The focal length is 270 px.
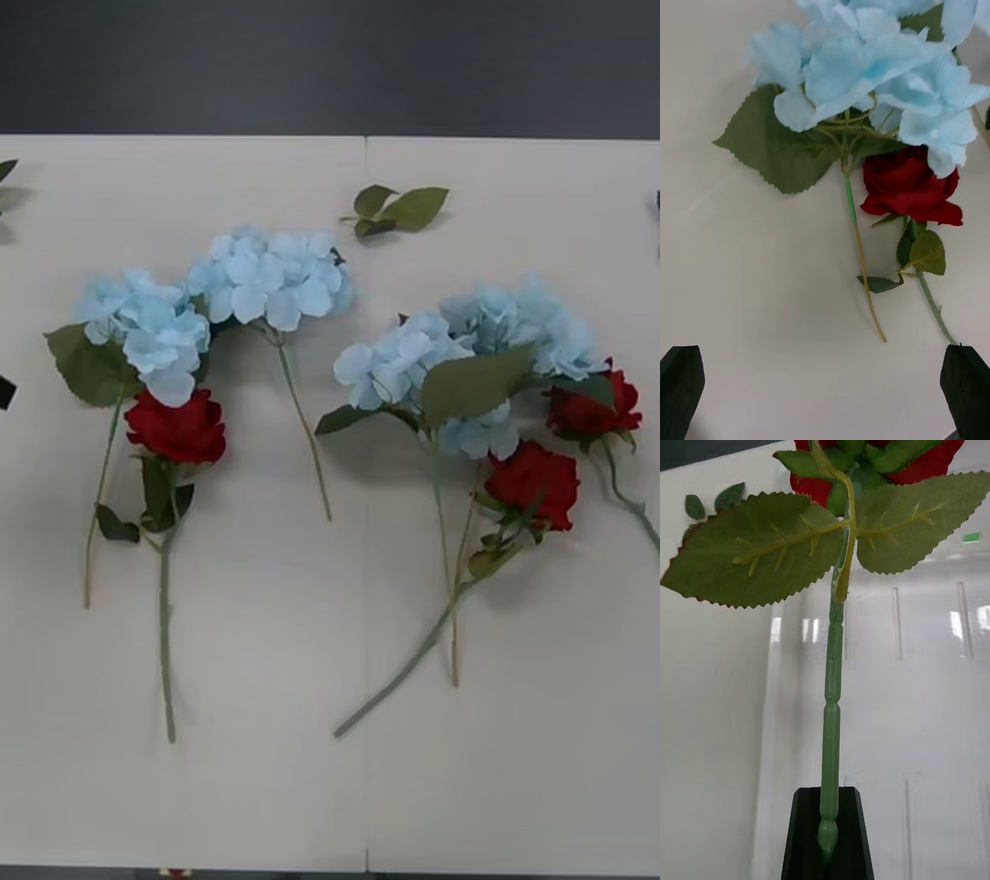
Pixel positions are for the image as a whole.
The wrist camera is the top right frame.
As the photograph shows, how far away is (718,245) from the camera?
0.744 feet

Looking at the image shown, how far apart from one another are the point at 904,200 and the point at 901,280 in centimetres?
10.9

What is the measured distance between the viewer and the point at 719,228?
22.5 centimetres

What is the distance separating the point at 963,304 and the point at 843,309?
6.38 inches

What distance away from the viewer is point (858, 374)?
0.297m

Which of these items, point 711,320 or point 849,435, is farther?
point 849,435

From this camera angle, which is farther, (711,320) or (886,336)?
(886,336)

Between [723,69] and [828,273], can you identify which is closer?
[723,69]

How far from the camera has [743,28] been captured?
0.205 meters

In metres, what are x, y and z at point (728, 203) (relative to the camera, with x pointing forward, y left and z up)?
(0.224, 0.079, 0.014)

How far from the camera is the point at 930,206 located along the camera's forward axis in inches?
8.69

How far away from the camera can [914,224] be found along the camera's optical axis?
10.47 inches

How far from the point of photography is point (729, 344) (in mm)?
244

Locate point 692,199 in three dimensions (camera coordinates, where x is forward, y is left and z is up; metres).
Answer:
(0.215, 0.105, 0.016)

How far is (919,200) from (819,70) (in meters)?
0.123

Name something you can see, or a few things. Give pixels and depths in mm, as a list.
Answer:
- blue hydrangea (866, 69): 138 mm

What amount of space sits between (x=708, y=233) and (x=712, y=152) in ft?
0.215

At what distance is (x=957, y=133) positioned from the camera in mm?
162
